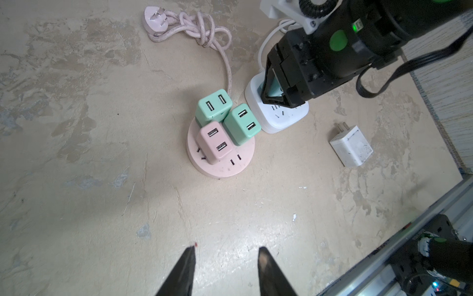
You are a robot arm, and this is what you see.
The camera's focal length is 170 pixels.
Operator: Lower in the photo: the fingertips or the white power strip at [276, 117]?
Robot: The fingertips
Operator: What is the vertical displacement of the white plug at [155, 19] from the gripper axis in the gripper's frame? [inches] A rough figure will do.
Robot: Up by 5 inches
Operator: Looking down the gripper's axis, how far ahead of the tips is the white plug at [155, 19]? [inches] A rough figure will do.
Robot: 10 inches
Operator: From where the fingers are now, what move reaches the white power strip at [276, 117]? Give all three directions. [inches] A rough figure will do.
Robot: Right by 3 inches, up by 0 inches, forward by 8 inches
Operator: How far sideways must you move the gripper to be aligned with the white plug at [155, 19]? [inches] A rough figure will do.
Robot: Left by 4 inches
